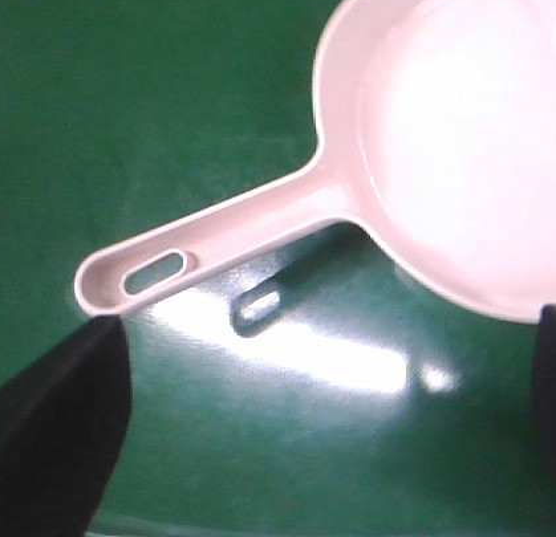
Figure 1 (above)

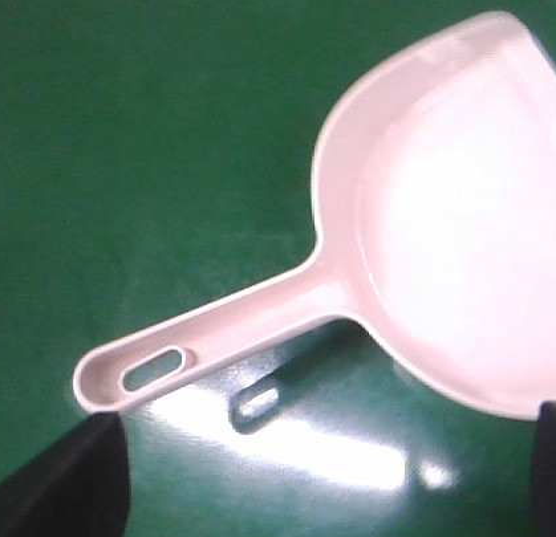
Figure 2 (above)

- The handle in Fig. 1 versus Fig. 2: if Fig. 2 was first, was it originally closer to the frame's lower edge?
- yes
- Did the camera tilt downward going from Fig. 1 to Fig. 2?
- no
